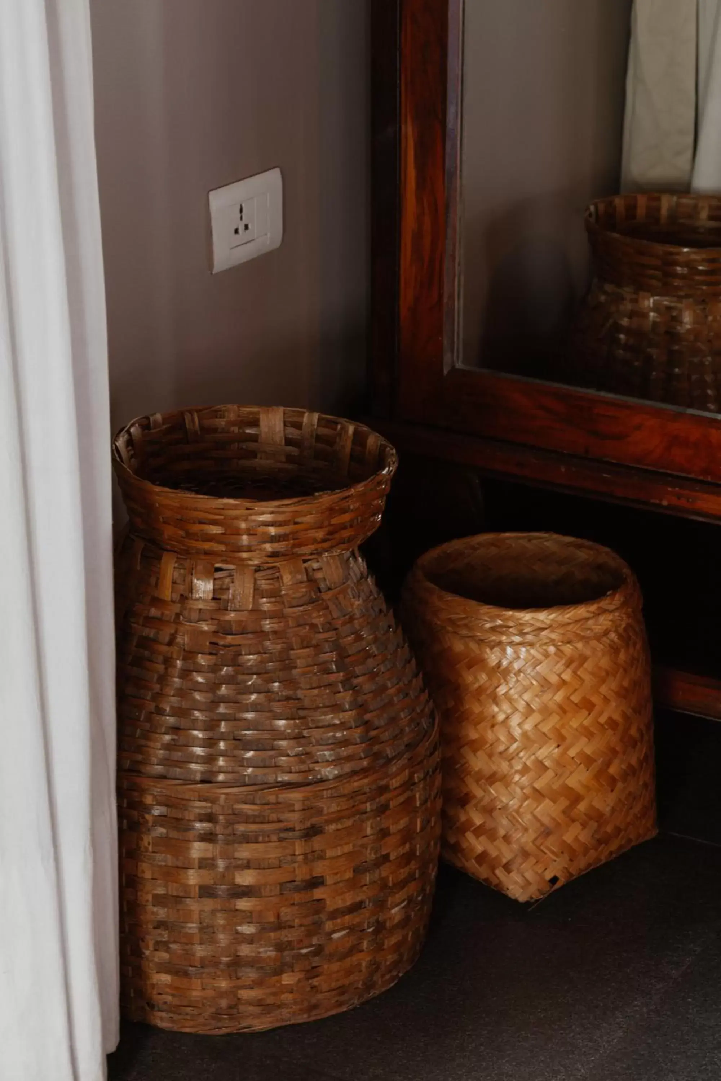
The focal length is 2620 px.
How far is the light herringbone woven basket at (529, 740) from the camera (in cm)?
261.2
